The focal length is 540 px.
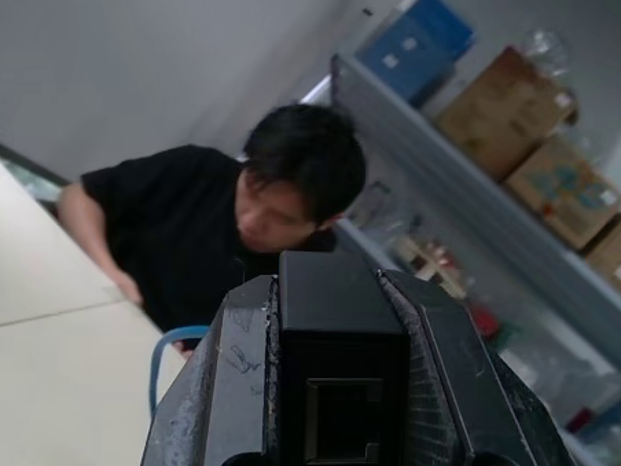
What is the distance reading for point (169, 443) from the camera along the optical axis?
6.1 centimetres

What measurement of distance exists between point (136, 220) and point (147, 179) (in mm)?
79

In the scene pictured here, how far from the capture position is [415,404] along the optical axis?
0.07m

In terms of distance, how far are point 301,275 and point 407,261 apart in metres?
1.75

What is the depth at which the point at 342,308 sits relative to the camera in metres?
0.08

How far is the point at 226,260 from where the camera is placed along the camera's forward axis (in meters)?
0.98

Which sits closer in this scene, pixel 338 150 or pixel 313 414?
pixel 313 414

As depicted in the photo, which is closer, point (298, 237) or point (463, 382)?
point (463, 382)

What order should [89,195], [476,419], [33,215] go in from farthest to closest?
[89,195]
[33,215]
[476,419]

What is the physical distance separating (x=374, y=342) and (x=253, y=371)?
18 millimetres

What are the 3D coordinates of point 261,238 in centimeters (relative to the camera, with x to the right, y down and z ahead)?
(-8.1, 1.0, 89.4)

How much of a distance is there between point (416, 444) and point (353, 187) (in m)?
0.84

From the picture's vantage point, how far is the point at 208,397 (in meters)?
0.06

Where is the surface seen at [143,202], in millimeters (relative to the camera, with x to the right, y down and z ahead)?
(-306, -55, 980)

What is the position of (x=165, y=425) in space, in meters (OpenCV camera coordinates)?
(-0.017, 0.023, 0.063)

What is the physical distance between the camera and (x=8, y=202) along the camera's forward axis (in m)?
0.65

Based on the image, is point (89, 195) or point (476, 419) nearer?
point (476, 419)

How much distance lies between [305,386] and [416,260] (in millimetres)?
1785

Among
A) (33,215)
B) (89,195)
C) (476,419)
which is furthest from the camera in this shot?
(89,195)

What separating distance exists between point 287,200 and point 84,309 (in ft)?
1.29

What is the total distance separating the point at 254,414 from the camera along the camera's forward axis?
60 millimetres

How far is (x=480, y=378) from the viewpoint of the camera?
6.5 cm

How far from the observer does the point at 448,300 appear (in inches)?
3.16
